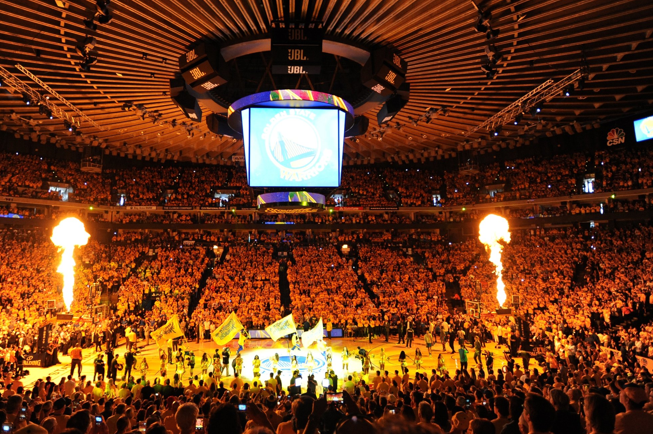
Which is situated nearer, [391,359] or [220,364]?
[220,364]

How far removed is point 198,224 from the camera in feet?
118

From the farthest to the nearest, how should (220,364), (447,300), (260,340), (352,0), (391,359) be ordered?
(447,300)
(260,340)
(391,359)
(220,364)
(352,0)

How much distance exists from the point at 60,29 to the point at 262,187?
8002mm

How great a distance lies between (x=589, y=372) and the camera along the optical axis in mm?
14303

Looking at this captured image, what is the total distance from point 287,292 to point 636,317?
791 inches

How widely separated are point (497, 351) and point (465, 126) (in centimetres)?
1206

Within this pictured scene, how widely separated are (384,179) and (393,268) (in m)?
9.33

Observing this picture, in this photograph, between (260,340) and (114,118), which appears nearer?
(114,118)

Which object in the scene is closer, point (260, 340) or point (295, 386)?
point (295, 386)

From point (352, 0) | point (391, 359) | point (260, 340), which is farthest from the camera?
point (260, 340)

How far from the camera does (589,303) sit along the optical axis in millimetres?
24748

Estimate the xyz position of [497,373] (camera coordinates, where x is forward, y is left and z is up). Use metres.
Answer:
(17.83, -6.45, -5.94)

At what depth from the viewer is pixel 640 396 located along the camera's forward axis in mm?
5646

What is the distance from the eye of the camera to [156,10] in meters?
12.2

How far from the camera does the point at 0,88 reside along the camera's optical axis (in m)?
18.0

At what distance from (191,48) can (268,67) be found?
311 cm

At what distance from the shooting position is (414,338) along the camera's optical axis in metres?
27.8

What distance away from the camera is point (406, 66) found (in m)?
16.1

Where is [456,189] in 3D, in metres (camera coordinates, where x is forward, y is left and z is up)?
(38.46, -10.82, 2.34)

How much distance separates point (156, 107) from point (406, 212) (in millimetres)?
25841

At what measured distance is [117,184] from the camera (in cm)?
3528

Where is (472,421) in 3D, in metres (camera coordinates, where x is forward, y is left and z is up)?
(4.64, -1.43, -2.03)
